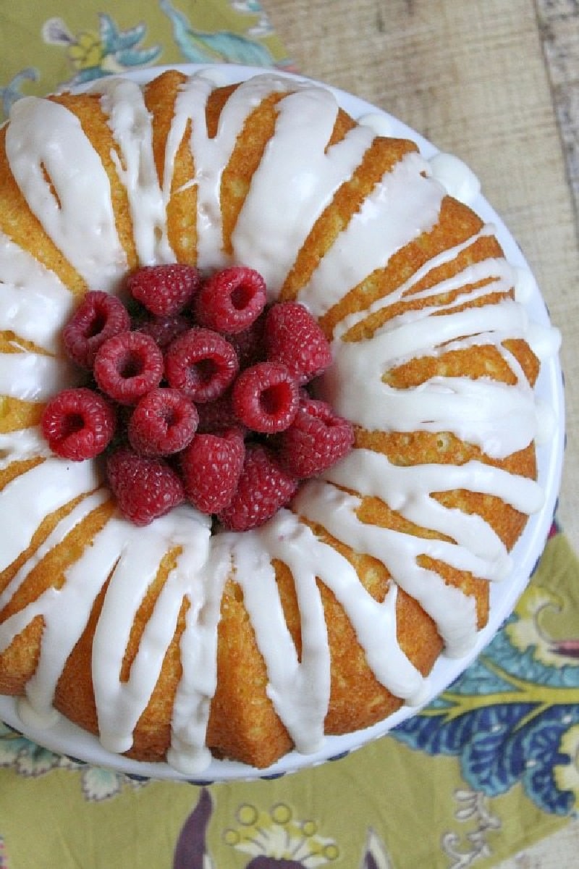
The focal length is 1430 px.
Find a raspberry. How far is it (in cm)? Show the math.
Position in the image: (258, 490)
Opposite edges: (237, 530), (275, 457)
Apparent size = sqrt((275 - 237)^2 + (530 - 457)^2) = 82 px
True size: about 2.6 cm
Distance = focal length * true size / apparent size = 1430 * 2.6 / 82 = 45.3 cm
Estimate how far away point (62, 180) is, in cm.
44.4
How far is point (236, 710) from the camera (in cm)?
44.4
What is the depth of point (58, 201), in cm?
44.6
